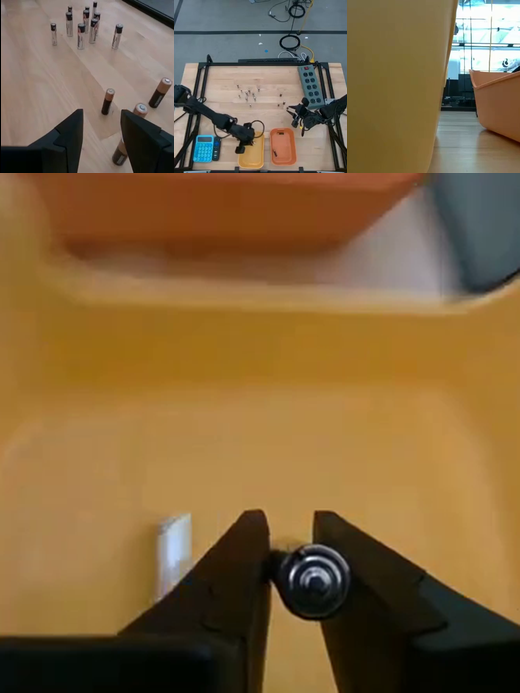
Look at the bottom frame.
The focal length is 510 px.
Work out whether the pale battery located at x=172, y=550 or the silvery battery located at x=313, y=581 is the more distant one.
the pale battery

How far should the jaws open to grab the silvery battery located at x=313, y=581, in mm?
12 mm

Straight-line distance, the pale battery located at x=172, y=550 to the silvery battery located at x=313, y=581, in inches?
3.4 in

